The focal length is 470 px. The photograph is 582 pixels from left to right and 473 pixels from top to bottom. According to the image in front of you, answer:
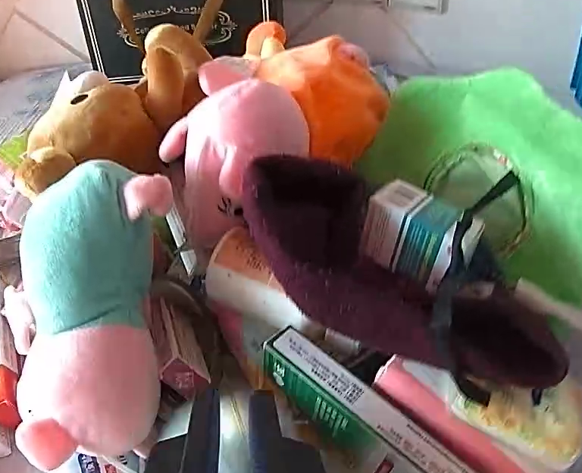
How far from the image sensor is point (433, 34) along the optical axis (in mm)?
611

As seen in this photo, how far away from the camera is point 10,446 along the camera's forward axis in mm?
213

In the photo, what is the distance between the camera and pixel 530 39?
1.898 ft

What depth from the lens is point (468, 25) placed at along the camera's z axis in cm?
59.3

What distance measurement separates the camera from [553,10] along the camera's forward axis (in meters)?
0.536

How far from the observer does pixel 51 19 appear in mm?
497

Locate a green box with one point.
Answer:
(352, 415)

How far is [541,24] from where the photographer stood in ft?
1.832

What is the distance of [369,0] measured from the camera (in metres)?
0.584
